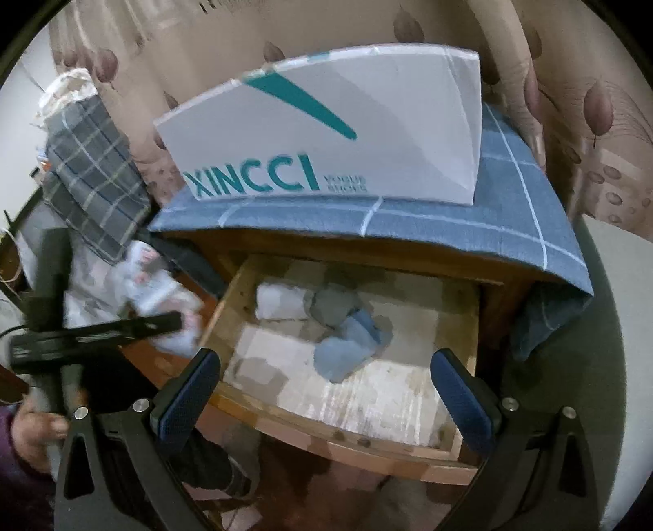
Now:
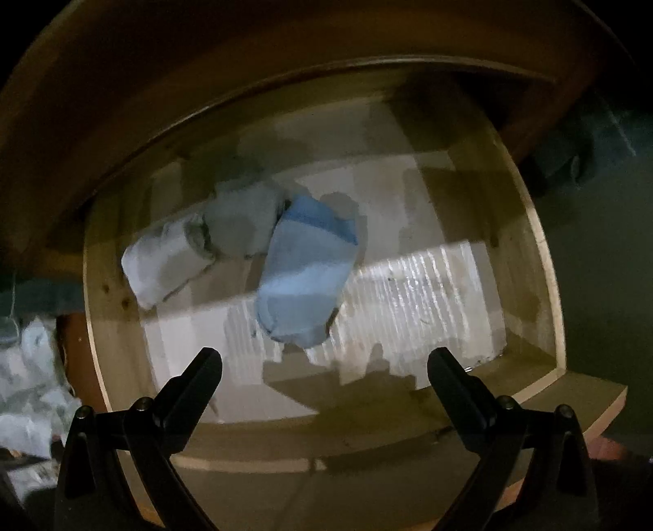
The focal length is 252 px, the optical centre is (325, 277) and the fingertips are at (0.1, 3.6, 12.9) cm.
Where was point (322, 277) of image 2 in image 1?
[352, 350]
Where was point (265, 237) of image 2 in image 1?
[339, 321]
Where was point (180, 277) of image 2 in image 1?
[287, 315]
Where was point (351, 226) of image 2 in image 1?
[380, 334]
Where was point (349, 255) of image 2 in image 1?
[372, 348]
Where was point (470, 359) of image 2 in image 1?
[410, 438]
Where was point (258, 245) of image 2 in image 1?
[333, 322]
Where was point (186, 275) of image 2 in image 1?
[291, 316]
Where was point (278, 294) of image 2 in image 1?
[327, 346]
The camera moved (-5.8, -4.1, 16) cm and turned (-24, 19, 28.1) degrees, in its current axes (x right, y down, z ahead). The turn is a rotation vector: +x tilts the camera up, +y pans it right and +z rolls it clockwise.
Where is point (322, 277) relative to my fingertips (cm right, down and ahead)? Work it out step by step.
Match in image 1: (352, 350)
Lens distortion: too large to triangulate
Estimated depth ≈ 15.5 cm
Right of the camera = (x - centre x) · depth / focal length = (322 - 325) · 15.5 / 252 = -0.2 cm
Down from the camera = (y - centre y) · depth / focal length = (277 - 277) · 15.5 / 252 = 0.0 cm
Offset = (right, down, depth) - fingertips = (-0.2, 0.0, 15.5) - (0.1, 3.6, 12.9) = (-0.3, -3.6, 2.6) cm
Between the fingers? no
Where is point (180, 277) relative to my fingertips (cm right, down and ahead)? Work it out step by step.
Match in image 1: (287, 315)
Lens distortion: significant, but it mostly cancels in the depth
Without the rotation = (287, 315) rotated by (24, -19, -28.1) degrees = (194, 247)
Disparity in y = 247 - 277 = -30 px
Pixels from centre = 247 - 277 = -30 px
Depth = (focal length · move down - pixels from centre · move ahead) / disparity = (252 · (-4.1) - (-30) · 16) / (-30) = (-1033.2 - (-480)) / (-30) = -553.2 / (-30) = 18.4 cm
Right of the camera ≈ -12.1 cm
Down from the camera ≈ -0.1 cm
Offset = (right, down, depth) - fingertips = (-12.1, -0.1, 18.4) - (0.1, 3.6, 12.9) = (-12.2, -3.7, 5.5) cm
Between the fingers? no
